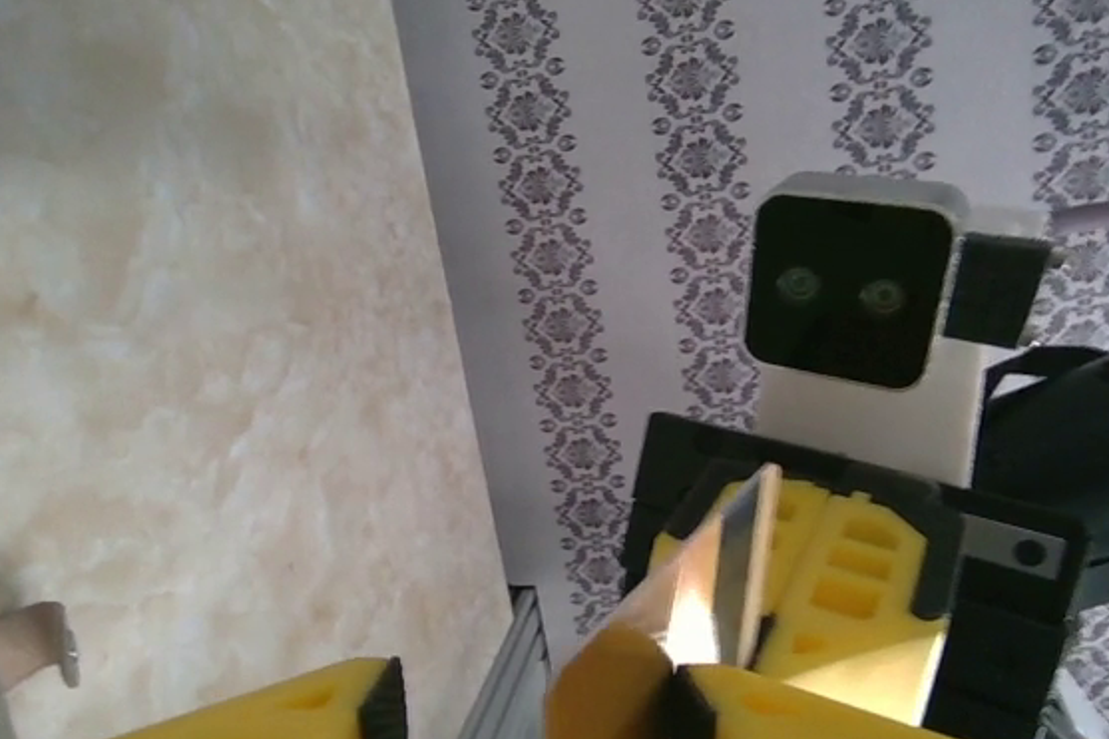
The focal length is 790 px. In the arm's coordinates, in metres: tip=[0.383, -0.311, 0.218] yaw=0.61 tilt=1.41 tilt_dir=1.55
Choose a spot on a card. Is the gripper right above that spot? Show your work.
Card: pixel (636, 724)
Going straight down, the gripper lands at: (539, 699)
Gap right in the picture ≈ 0.000 m
Gap up in the picture ≈ -0.004 m
Picture right, in the arm's axes = (cos(yaw), sin(yaw)) = (cos(0.61), sin(0.61)) = (0.820, 0.573)
Picture up, in the arm's axes = (-sin(yaw), cos(yaw)) = (-0.573, 0.820)
Move = gap right · picture right + gap up · picture up = 0.000 · (0.820, 0.573) + (-0.004) · (-0.573, 0.820) = (0.002, -0.003) m
New position = tip + move = (0.383, -0.311) + (0.002, -0.003) = (0.385, -0.314) m
Distance to move = √(0.002² + (-0.003)²) = 0.004 m
Lined up (within 0.02 m)? 0.004 < 0.02, so yes
